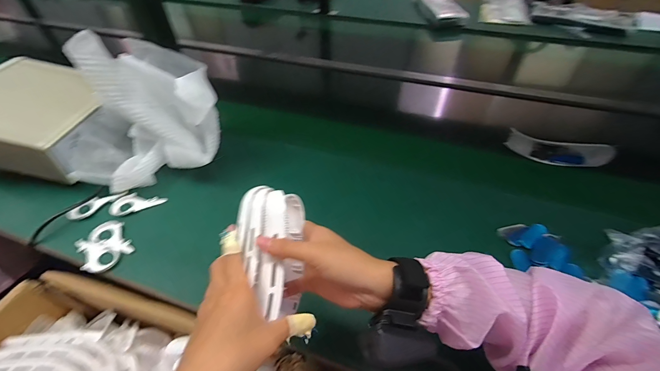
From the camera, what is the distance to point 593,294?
11.69 inches

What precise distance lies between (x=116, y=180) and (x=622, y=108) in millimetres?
1219

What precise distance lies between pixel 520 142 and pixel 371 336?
59.7 centimetres

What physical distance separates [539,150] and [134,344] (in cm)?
81.3

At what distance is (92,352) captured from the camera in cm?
40.0

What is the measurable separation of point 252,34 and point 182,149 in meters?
1.250

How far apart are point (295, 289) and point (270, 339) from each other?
7.5cm

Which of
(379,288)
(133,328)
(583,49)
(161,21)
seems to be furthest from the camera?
(583,49)

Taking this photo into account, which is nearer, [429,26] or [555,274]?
[555,274]

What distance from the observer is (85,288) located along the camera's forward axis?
45.2cm

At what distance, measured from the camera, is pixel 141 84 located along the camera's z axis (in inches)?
21.98

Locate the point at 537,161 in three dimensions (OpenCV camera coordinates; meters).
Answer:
(0.450, -0.053, 0.653)

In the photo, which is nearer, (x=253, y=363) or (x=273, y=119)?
(x=253, y=363)

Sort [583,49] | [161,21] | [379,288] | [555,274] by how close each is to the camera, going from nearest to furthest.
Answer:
[379,288] < [555,274] < [161,21] < [583,49]

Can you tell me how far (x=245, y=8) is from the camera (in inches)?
56.32

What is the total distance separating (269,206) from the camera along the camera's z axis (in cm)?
31.5

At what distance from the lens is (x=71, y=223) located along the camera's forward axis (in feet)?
1.821

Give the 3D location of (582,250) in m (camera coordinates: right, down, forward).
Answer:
(0.413, 0.107, 0.494)

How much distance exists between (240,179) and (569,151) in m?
0.738

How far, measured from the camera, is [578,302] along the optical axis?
29.9 cm

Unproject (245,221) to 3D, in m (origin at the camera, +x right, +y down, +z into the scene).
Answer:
(-0.090, 0.038, 0.321)

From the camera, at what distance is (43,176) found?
60.4 cm

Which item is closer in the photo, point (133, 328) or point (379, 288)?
point (379, 288)
